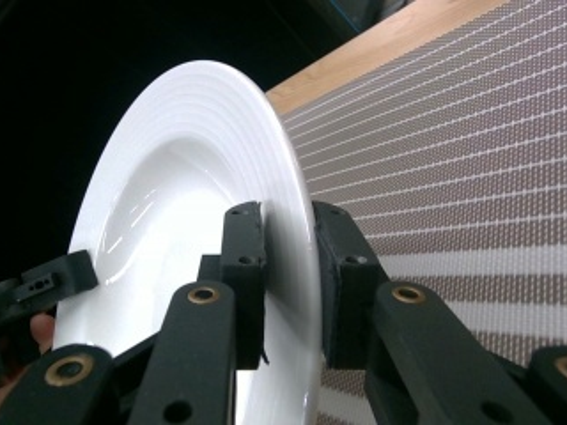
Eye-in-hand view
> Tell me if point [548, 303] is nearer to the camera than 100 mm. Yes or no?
No.
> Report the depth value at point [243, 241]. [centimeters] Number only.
7.9
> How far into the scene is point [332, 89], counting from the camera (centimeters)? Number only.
31.9
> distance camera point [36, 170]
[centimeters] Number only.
104.2
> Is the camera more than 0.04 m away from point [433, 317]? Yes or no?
Yes.
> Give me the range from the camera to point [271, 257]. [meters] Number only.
0.090
